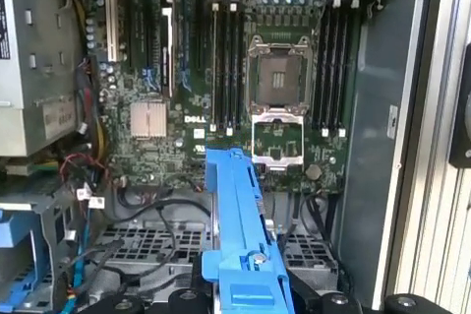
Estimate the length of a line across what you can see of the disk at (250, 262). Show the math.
Actual size ~ 2.9 cm
Opposite edges: (201, 274), (281, 256)
Size in the image = sqrt((281 - 201)**2 + (274 - 256)**2) = 82 px
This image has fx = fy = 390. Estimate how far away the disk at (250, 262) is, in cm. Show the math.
Depth = focal length * actual size / size in the image = 390 * 2.9 / 82 = 13.8 cm
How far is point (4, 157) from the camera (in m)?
0.41
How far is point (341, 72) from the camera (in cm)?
46.3
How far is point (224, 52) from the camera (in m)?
0.46
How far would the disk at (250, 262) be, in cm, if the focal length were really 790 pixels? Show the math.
Depth = focal length * actual size / size in the image = 790 * 2.9 / 82 = 27.9 cm
